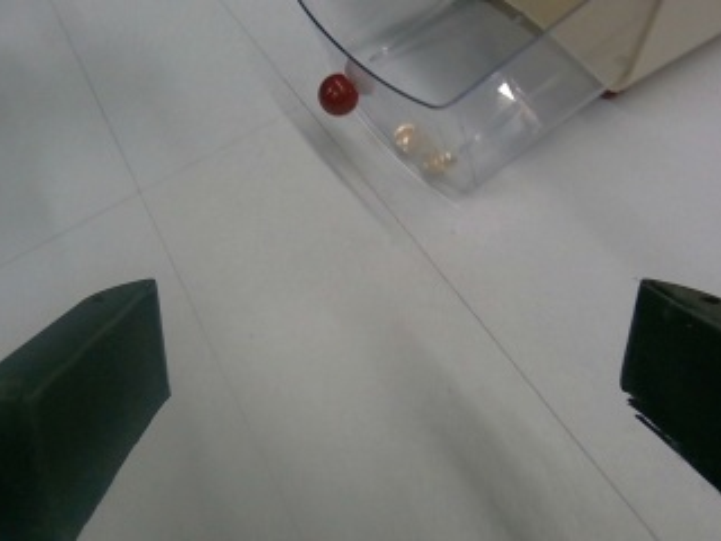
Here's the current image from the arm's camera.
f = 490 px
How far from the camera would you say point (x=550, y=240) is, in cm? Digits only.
19.5
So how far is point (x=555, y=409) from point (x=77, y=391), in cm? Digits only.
14.7
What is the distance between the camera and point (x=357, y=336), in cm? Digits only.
18.6
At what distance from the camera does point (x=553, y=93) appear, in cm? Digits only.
18.2
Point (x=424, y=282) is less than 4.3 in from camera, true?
No
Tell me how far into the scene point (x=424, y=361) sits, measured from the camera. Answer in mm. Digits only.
178
